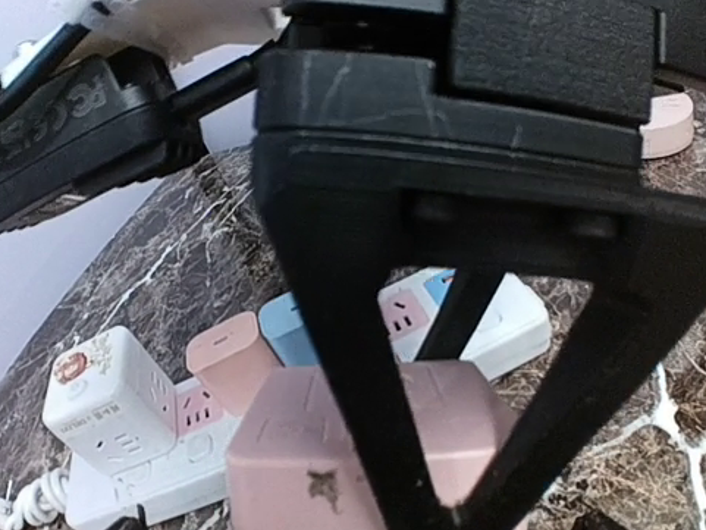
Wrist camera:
Can you tell me which is farther away, the spot at column 57, row 245 or the pink plug located at column 228, row 356? Answer in a sentence. Seen from the camera, of the spot at column 57, row 245 and the pink plug located at column 228, row 356 the further one is the spot at column 57, row 245.
How far is the white cube adapter located at column 103, row 400 from me, looking through this camera (inches)? Answer in a sentence. The estimated depth of the white cube adapter located at column 103, row 400 from the camera is 8.7 inches.
From the camera, how far is the blue plug located at column 285, row 329 (inches)? Answer in a sentence. Looking through the camera, the blue plug located at column 285, row 329 is about 9.4 inches away.
Which is nearer to us in this shot, the spot at column 162, row 254 or the spot at column 603, row 361? Answer in a sentence. Between the spot at column 162, row 254 and the spot at column 603, row 361, the one more in the foreground is the spot at column 603, row 361.
